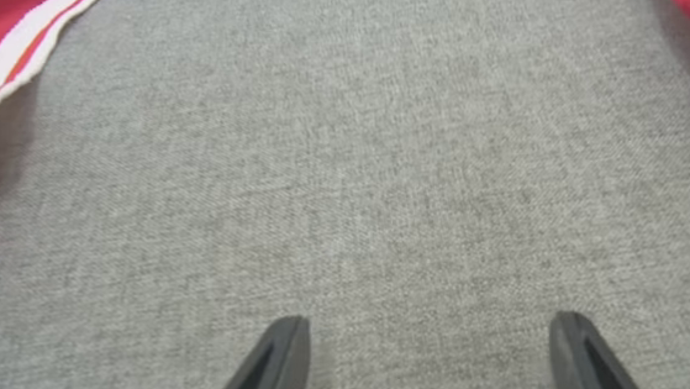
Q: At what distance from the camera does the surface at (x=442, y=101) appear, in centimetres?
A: 16.0 centimetres
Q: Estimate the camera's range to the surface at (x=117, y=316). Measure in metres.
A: 0.133 metres
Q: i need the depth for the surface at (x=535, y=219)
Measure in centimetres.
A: 12.4 centimetres
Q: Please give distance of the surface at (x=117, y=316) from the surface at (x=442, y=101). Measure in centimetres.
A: 9.1 centimetres
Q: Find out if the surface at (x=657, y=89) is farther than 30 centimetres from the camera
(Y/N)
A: N
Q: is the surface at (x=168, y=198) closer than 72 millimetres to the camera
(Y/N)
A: N
